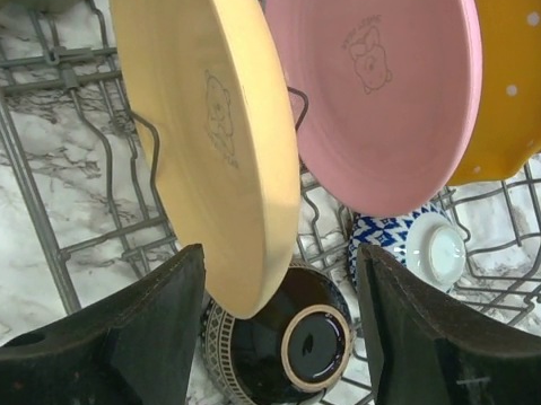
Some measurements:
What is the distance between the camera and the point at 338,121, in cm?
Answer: 32.3 centimeters.
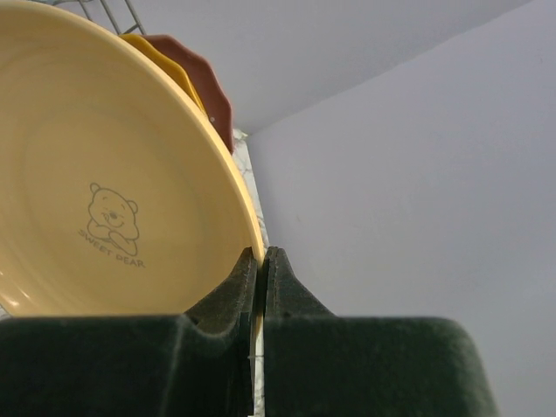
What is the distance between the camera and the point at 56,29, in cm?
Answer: 12.3 centimeters.
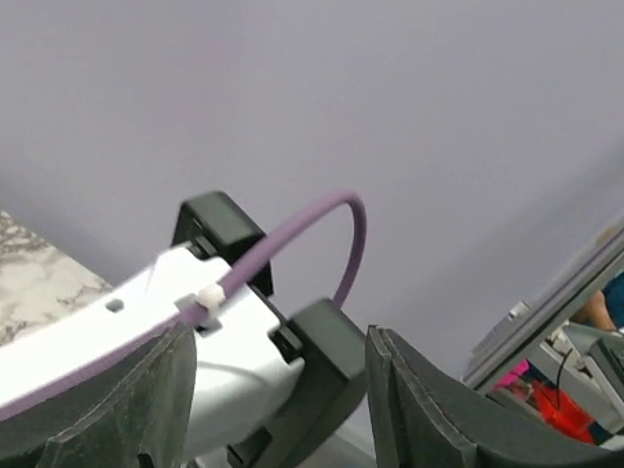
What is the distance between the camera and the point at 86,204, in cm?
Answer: 75.9 centimeters.
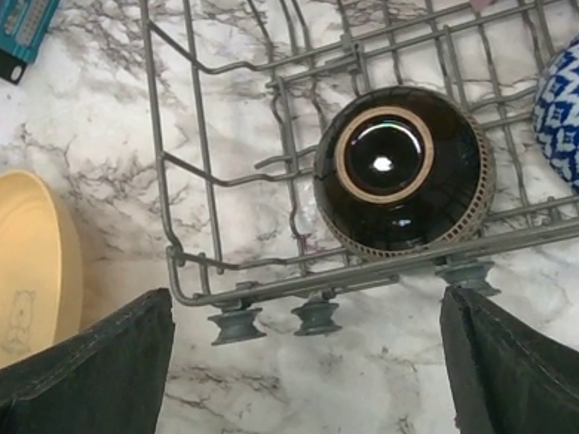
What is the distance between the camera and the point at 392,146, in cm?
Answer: 30.8 centimeters.
